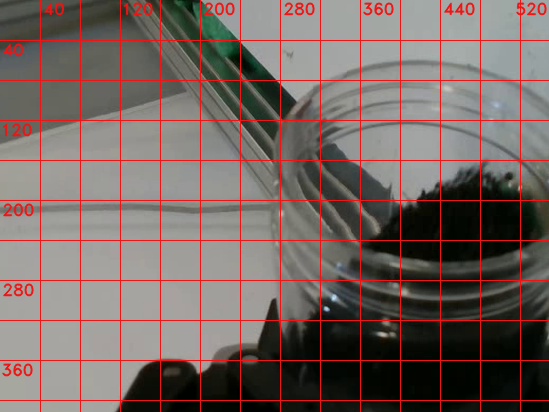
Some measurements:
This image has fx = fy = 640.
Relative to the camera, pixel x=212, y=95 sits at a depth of 0.843 metres.
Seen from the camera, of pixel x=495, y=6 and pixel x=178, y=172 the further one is pixel x=178, y=172.
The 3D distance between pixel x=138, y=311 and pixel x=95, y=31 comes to 0.571 metres.
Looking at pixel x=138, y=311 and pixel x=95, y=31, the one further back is pixel x=95, y=31.
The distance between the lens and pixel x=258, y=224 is 0.764 metres.
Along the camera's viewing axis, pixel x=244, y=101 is 0.809 metres out.
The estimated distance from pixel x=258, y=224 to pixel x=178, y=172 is 0.138 metres.
